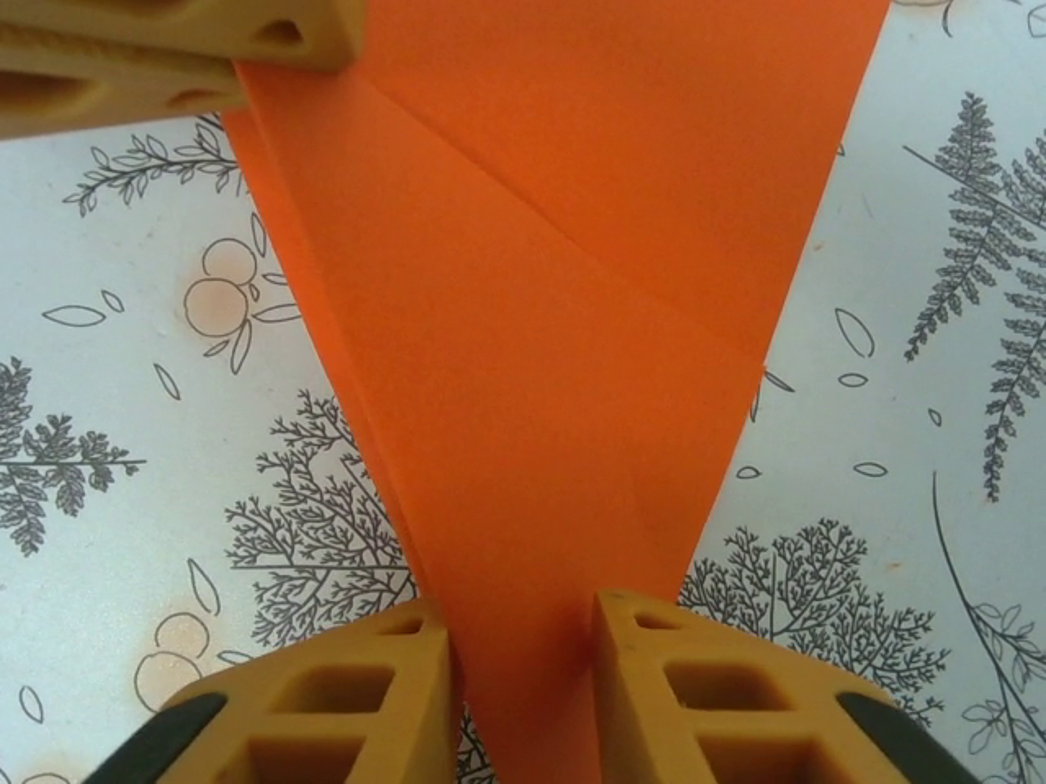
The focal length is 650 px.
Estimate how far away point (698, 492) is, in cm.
10.6
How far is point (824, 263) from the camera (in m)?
0.11
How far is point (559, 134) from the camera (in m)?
0.10
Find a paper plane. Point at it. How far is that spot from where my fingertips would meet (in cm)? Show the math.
Where the fingertips would meet: pixel (528, 625), depth ≈ 9.4 cm
Paper plane: pixel (556, 294), depth ≈ 9.4 cm
Forward = object depth − fingertip depth = 9.4 − 9.4 = 0.0 cm
Right of the fingertips ≈ 0.4 cm
Down from the fingertips ≈ -4.8 cm
Straight-line distance = √(forward² + right² + down²) = √(0.0² + 0.4² + (-4.8)²) = 4.8 cm
